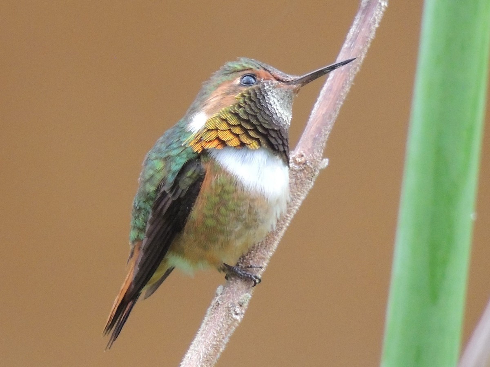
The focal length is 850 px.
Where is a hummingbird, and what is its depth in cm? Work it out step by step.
Pixel: (211, 181)
Opposite edges: (110, 347), (280, 71)
Span in the image = √((280 - 110)² + (347 - 71)²) = 324 px
True span ≈ 5.7 cm
Distance from the camera = focal length × true span / span in the image = 850 × 5.7 / 324 = 15.0 cm
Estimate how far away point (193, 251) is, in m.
0.152
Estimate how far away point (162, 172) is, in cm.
15.2
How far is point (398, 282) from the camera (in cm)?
9.4
